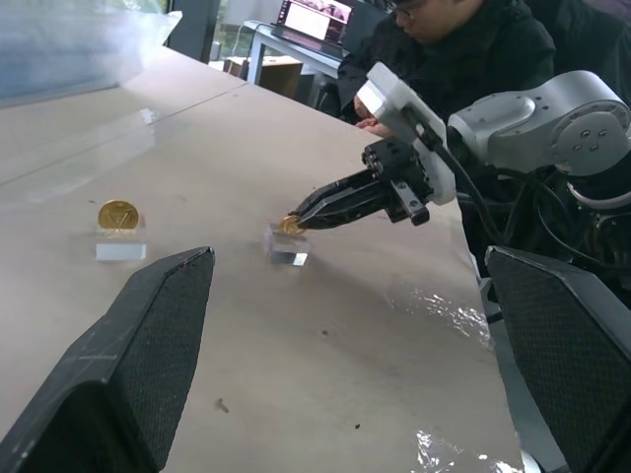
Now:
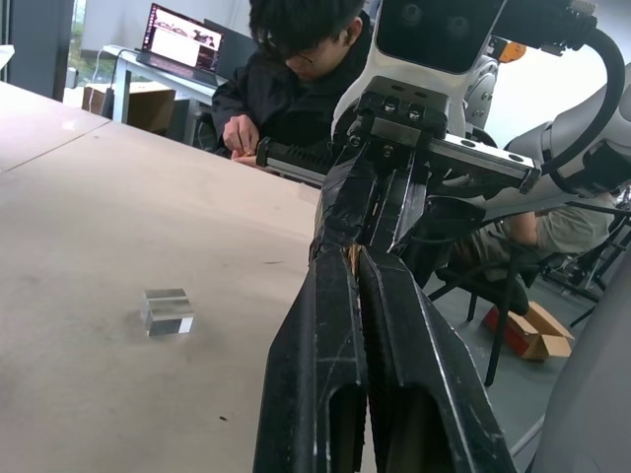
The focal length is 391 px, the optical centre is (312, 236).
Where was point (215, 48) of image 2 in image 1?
[344, 21]
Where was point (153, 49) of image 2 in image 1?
[287, 23]
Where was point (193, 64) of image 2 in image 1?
[322, 37]
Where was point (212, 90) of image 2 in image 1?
[338, 62]
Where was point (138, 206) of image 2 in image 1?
[267, 155]
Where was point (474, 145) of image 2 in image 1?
moved
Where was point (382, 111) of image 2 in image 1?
moved
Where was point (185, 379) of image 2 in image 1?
[297, 297]
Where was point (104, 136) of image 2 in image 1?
[242, 95]
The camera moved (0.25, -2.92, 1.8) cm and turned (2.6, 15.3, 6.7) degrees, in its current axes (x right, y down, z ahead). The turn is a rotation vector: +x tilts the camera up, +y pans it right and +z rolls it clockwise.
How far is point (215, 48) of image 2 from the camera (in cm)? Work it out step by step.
In image 1: (344, 21)
Lens distortion: small
With the camera's turn undone = (344, 21) rotated by (-2.6, -15.3, -6.7) degrees = (215, 43)
Disparity in y = 43 − 48 = -5 px, too small to triangulate
Depth ≈ 145.8 cm
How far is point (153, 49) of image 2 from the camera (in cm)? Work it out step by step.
In image 1: (287, 23)
Lens distortion: small
With the camera's turn undone = (287, 23) rotated by (-2.6, -15.3, -6.7) degrees = (154, 44)
Disparity in y = 44 − 49 = -5 px, too small to triangulate
Depth ≈ 142.1 cm
